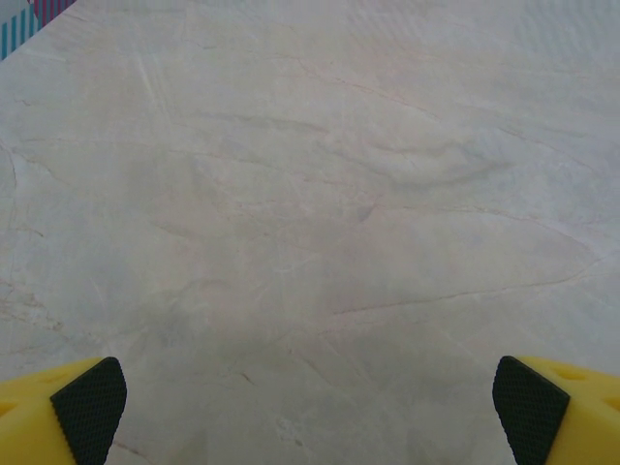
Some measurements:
Input: Compare the depth of pixel column 214, row 213 and pixel column 586, row 22; which is closer to the camera?
Output: pixel column 214, row 213
Input: Work out how far pixel column 560, row 268 is from the camera's viewpoint.
Output: 6.2 in
Input: i need the depth for pixel column 189, row 185
Output: 7.4 in
Input: Tell me how far into the scene pixel column 111, row 116 sits, measured from the camera.
Output: 8.7 in
Input: Is it pixel column 170, row 84 or pixel column 150, row 23 that's closer to the camera?
Output: pixel column 170, row 84
